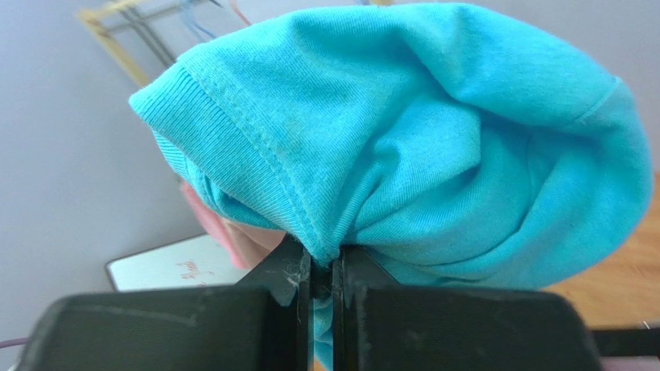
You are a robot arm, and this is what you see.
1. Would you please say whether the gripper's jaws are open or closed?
Closed, or nearly so.
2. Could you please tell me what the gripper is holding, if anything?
The gripper is holding a bunched-up piece of turquoise fabric that looks like a garment.
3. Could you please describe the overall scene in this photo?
A bunched-up turquoise cloth fills much of the view above the black jaws at the bottom. Behind it are a plain greyish wall, a blurry frame with thin coloured items near the top, and a white flat object with red markings. Some pink material and a brown, wood-like surface are also partly visible.
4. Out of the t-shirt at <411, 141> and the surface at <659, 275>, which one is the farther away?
surface at <659, 275>
